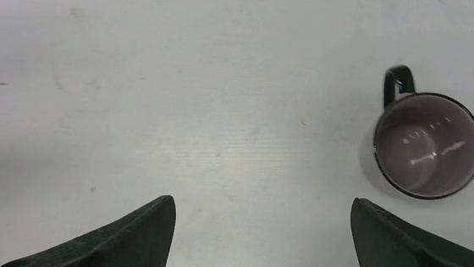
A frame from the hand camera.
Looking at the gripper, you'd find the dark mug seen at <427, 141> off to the right in this shot.
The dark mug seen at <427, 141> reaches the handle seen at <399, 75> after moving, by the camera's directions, 5 centimetres left, 5 centimetres up and 6 centimetres back.
